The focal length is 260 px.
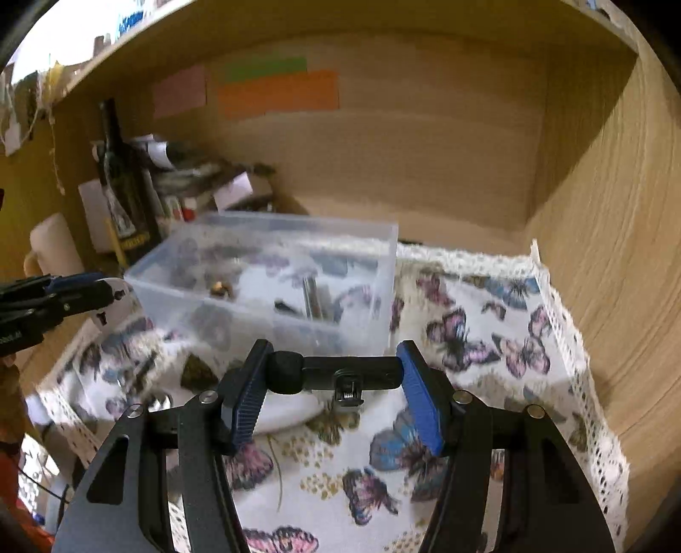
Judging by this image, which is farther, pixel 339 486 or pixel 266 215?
pixel 266 215

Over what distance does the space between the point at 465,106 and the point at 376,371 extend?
0.37 meters

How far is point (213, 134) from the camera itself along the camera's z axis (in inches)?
15.00

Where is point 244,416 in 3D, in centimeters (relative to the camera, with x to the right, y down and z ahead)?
(-2.8, 4.2, 7.2)

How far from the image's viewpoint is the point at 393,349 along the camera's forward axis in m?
0.23

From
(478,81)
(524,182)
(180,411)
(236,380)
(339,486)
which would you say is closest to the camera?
(180,411)

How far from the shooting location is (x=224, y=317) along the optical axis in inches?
7.43

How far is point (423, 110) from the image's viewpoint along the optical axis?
0.30 metres

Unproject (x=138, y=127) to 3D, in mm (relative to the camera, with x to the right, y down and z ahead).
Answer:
(-432, -342, 383)

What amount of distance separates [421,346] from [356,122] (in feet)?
1.03

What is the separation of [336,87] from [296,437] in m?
0.42

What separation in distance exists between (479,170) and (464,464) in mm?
396

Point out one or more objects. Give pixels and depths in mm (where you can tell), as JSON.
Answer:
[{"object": "black clip-on microphone", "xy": [336, 374], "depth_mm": 104}, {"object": "clear bin", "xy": [271, 271]}]

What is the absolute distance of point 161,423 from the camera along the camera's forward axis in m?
0.06

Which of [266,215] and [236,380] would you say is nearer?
[236,380]

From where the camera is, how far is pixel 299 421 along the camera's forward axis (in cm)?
17.0

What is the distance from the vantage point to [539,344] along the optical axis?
22.0 centimetres

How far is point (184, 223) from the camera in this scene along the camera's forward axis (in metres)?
0.36
